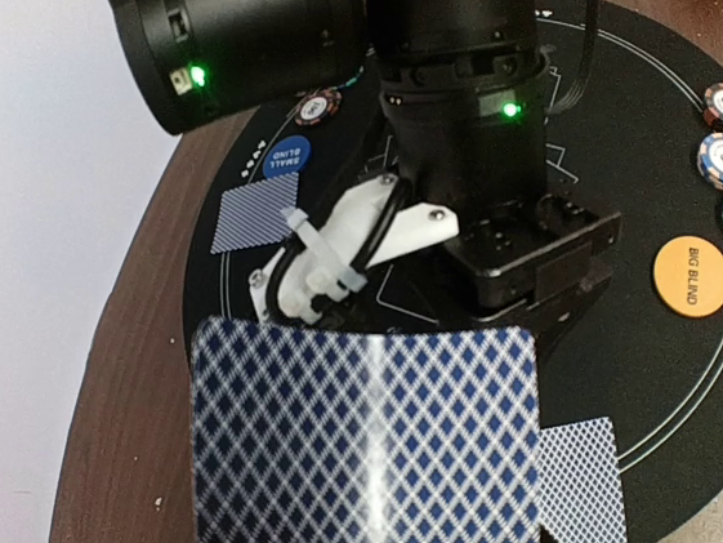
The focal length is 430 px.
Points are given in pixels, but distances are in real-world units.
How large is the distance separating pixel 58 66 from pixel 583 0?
509mm

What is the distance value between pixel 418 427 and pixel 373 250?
3.09 inches

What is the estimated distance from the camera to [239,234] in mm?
357

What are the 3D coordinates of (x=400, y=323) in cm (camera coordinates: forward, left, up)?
(26.6, -2.4, -3.2)

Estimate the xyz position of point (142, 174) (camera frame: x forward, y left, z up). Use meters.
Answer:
(0.448, 0.251, 0.113)

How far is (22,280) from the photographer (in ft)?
1.12

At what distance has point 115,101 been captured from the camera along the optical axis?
15.93 inches

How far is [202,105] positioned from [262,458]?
90 mm

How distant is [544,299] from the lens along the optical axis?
0.443ft

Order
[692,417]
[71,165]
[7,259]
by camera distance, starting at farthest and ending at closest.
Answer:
[71,165] → [7,259] → [692,417]

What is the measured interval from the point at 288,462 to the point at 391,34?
0.12m

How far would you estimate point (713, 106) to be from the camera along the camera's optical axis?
0.692ft

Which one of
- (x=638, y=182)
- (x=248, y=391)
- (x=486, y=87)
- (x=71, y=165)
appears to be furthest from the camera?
(x=71, y=165)

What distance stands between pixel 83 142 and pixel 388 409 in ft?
1.52

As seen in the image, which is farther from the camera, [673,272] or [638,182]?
[638,182]

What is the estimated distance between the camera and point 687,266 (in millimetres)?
199

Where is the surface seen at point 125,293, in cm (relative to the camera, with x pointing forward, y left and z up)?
(40.8, 24.6, -2.0)

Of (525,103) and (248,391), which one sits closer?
(248,391)

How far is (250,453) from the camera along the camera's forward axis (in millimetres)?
61

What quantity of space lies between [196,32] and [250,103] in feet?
0.09

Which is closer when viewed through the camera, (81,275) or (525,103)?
(525,103)

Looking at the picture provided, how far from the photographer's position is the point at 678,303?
0.20m

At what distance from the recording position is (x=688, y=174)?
21.8cm
